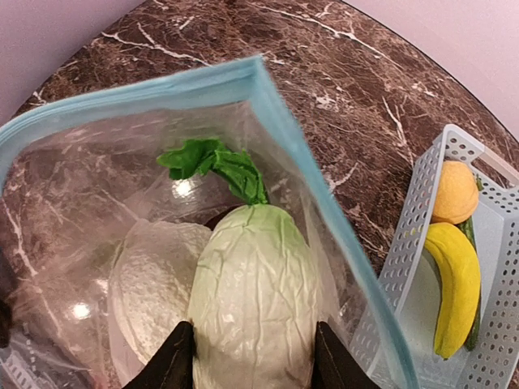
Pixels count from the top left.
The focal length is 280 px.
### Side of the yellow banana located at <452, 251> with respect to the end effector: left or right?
right

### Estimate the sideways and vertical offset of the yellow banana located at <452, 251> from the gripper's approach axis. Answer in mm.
210 right; 68 down

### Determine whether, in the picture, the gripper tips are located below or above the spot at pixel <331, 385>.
above

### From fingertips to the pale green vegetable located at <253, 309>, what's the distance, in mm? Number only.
23

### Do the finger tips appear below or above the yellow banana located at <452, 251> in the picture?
below

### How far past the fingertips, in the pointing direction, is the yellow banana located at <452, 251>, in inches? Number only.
5.0

